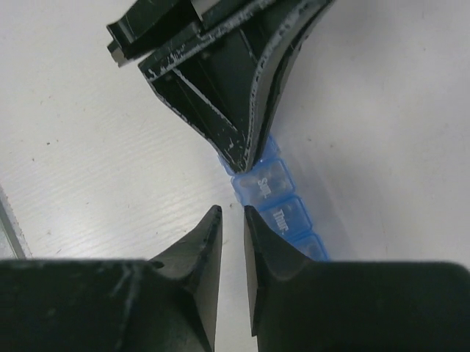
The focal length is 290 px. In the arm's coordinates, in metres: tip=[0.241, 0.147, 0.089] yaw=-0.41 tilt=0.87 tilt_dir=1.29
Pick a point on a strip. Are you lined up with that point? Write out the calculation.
Strip: at (283, 210)
Going straight down, the gripper lands at: (245, 202)
Gap right in the picture ≈ 0.026 m
Gap up in the picture ≈ -0.006 m
Picture right, in the arm's axes = (cos(yaw), sin(yaw)) = (cos(-0.41), sin(-0.41)) = (0.917, -0.399)
Picture up, in the arm's axes = (-sin(yaw), cos(yaw)) = (0.399, 0.917)
Move = gap right × picture right + gap up × picture up = 0.026 × (0.917, -0.399) + (-0.006) × (0.399, 0.917) = (0.021, -0.016) m
New position = tip + move = (0.241, 0.147) + (0.021, -0.016) = (0.262, 0.131) m
Length of the move = √(0.021² + (-0.016)²) = 0.026 m
Lined up (within 0.02 m)? 0.026 ≥ 0.02, so no
